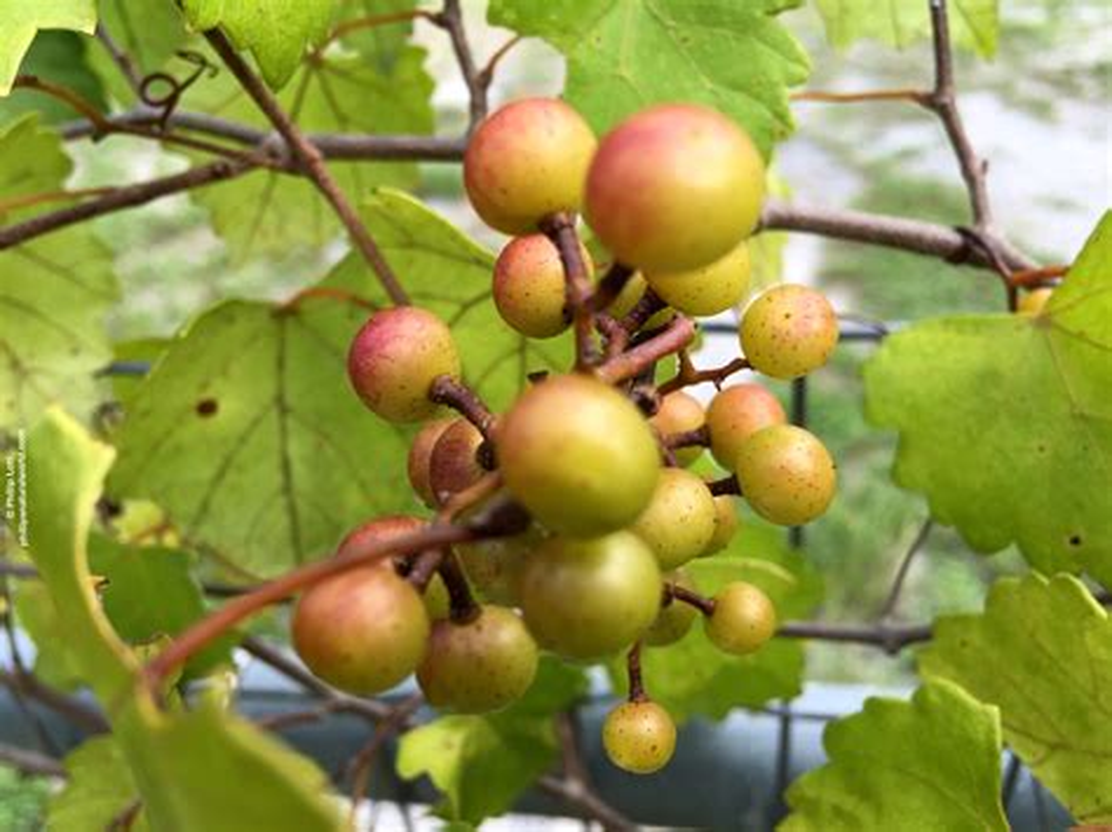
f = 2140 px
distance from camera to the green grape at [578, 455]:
6.8 inches
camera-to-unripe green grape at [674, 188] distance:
7.0 inches
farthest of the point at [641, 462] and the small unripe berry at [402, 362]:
the small unripe berry at [402, 362]
